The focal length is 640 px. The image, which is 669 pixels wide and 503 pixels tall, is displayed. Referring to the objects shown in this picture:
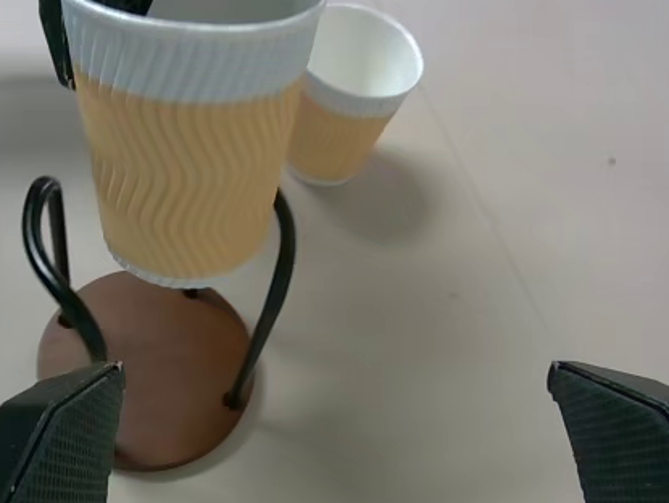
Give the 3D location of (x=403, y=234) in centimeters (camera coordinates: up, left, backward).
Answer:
(1.0, -4.2, -39.9)

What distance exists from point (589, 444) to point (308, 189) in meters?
0.32

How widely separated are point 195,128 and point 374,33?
0.24 meters

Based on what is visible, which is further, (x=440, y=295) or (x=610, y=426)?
(x=440, y=295)

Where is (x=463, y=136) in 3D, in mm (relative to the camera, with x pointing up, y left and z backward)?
(80, -89, -462)

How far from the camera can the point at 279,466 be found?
0.29 meters

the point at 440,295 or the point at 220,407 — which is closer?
the point at 220,407

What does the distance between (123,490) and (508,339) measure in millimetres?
230

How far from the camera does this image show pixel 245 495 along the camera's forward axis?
0.930ft

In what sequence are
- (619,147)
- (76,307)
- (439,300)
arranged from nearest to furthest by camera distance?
(76,307) → (439,300) → (619,147)

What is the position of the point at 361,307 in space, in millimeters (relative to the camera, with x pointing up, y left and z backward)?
(-32, -15, -360)

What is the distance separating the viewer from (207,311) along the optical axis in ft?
1.07

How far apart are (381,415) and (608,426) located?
24.5cm

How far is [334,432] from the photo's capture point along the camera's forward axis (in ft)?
1.02

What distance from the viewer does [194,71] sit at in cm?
15.0

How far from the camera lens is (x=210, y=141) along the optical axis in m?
0.17

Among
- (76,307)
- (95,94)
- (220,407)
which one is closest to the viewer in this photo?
(95,94)

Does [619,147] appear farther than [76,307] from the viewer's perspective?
Yes

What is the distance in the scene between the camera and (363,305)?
1.183 feet

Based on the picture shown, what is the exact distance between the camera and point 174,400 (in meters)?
0.29

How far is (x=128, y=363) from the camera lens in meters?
0.30

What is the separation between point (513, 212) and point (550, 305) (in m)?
0.07

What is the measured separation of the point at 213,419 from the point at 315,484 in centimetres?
5.8
